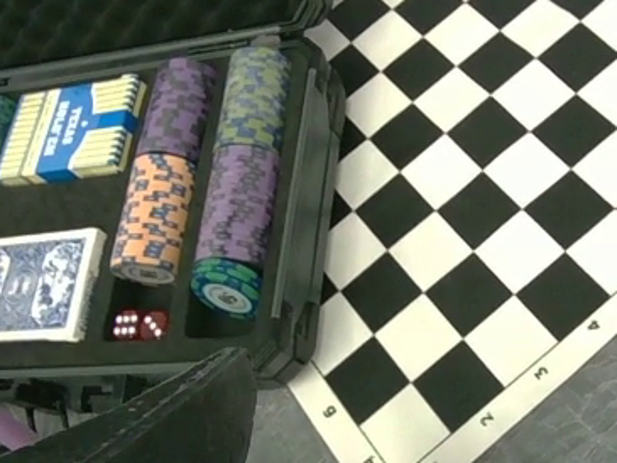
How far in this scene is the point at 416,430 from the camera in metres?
0.378

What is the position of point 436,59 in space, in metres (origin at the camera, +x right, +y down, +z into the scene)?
(0.085, -0.112, 0.478)

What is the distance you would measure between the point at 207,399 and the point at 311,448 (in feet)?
0.959

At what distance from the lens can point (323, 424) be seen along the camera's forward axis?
0.404 m

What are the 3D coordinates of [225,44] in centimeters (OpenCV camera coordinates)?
(-4.7, -11.5, 48.2)

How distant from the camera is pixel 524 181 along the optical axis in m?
0.412

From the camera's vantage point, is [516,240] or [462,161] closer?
[516,240]

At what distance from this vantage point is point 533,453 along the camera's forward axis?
0.346m

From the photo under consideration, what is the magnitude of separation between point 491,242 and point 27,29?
354 millimetres

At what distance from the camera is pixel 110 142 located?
47.9cm

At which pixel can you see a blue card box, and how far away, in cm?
[70,130], 50.0 cm

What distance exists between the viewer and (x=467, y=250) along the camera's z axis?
1.346 ft

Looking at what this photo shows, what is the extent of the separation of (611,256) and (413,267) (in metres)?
0.113

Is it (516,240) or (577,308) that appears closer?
(577,308)

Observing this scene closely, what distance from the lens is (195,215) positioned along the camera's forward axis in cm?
43.5

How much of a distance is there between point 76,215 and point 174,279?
8.7cm

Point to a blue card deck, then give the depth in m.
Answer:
[26,284], 0.460 m

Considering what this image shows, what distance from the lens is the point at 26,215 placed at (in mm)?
494

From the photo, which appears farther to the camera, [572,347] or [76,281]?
[76,281]
